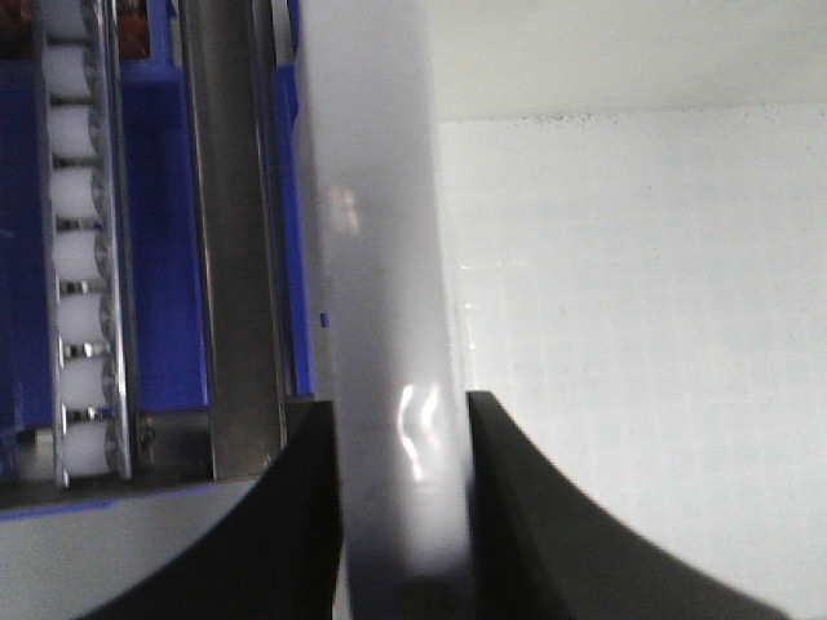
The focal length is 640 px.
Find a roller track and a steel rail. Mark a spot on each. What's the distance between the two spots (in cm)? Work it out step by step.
Roller track: at (79, 258), depth ≈ 35.4 cm
Steel rail: at (231, 258), depth ≈ 33.4 cm
Difference in the image plane ≈ 8.7 cm
Depth difference = 35.4 - 33.4 = 2.0 cm
Straight-line distance = sqrt(difference in the image plane^2 + depth difference^2) = sqrt(8.7^2 + 2.0^2) = 8.9 cm
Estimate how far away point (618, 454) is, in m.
0.314
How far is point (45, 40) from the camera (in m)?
0.373
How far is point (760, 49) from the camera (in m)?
0.278
